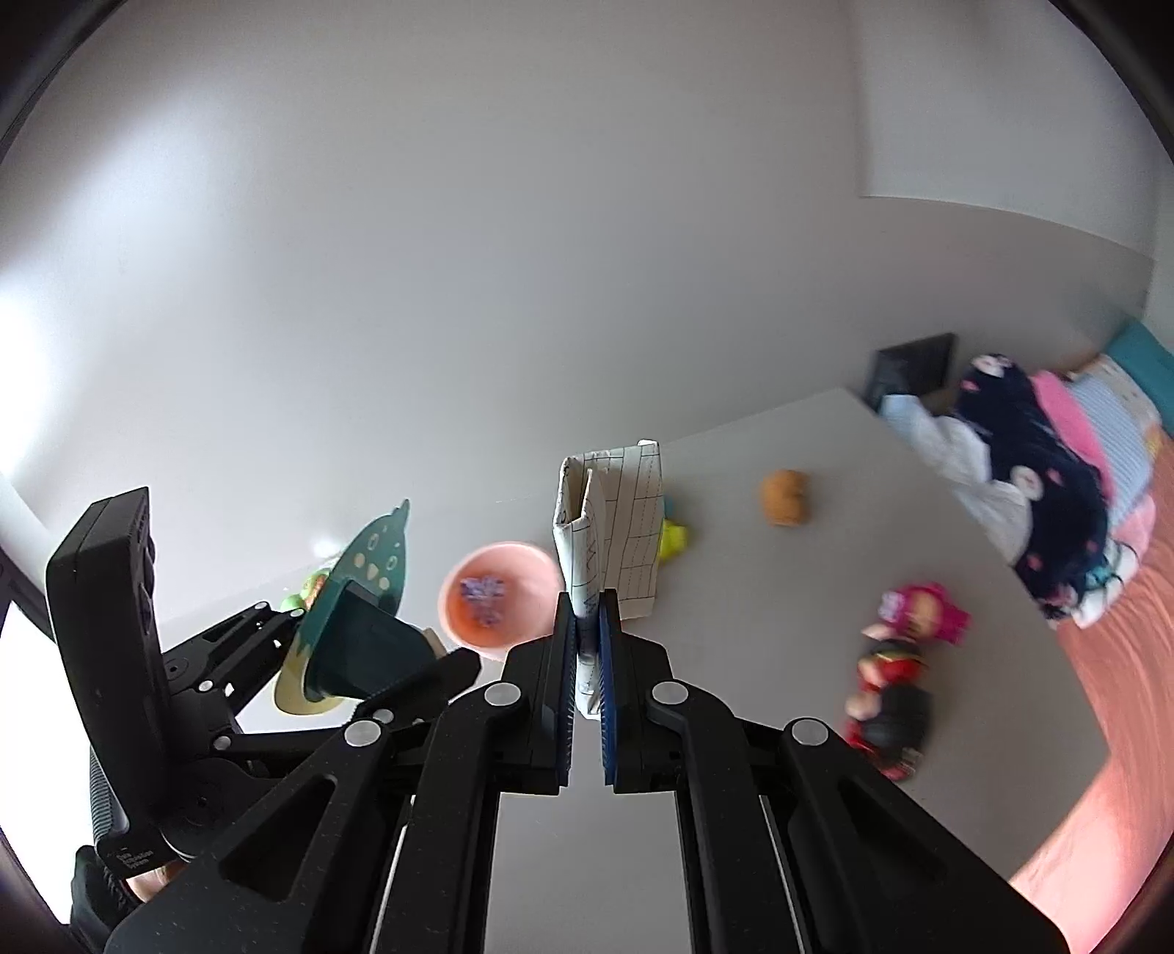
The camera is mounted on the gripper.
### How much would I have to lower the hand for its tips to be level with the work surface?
0.179m.

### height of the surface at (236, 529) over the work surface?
0.077m.

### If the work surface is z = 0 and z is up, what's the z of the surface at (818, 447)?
0.000m.

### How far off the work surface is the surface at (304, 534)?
0.037m.

